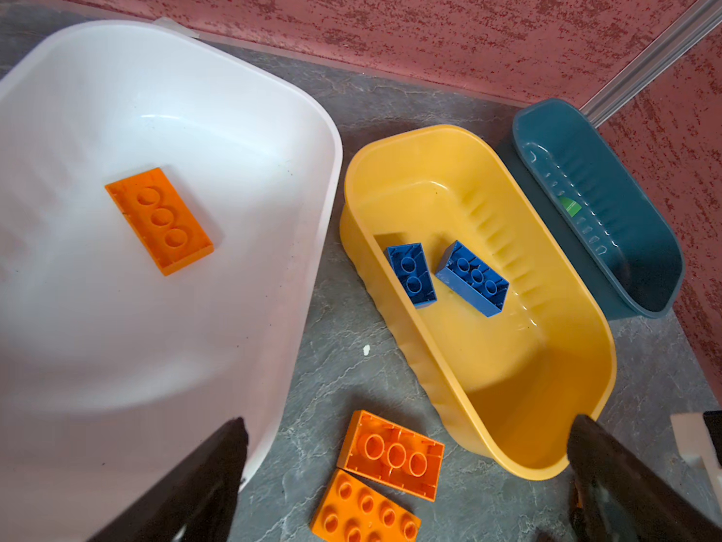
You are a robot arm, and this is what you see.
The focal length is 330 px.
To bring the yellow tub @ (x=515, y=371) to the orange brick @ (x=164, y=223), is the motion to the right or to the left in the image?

Left.

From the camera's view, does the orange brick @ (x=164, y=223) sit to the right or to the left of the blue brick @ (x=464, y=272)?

Left.

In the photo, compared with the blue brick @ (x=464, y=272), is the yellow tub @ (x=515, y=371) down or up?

Down.

